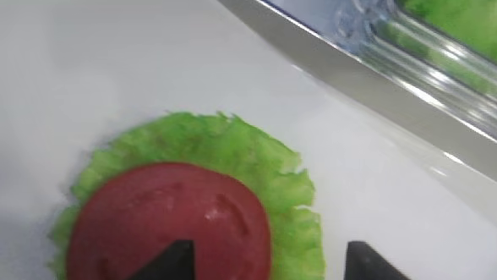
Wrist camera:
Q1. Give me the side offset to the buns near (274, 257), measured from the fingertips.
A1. buns not found

Q2. Point to a tomato, then give the depth in centimetres.
A2. (161, 233), 17.1 centimetres

